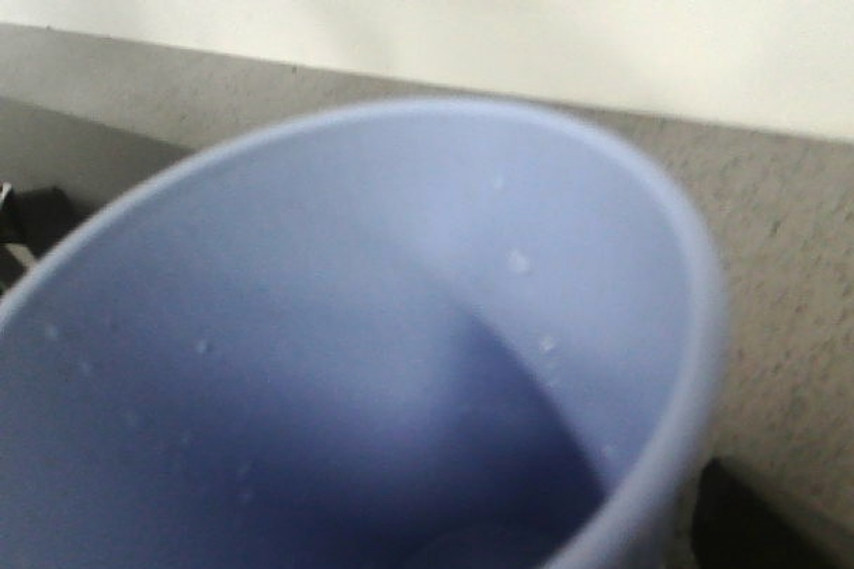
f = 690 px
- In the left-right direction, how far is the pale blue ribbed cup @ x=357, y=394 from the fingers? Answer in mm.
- Just about 18 mm left.
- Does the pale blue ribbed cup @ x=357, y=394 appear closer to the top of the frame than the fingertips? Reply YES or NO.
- YES.
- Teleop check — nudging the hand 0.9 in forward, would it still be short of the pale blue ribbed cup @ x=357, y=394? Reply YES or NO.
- NO
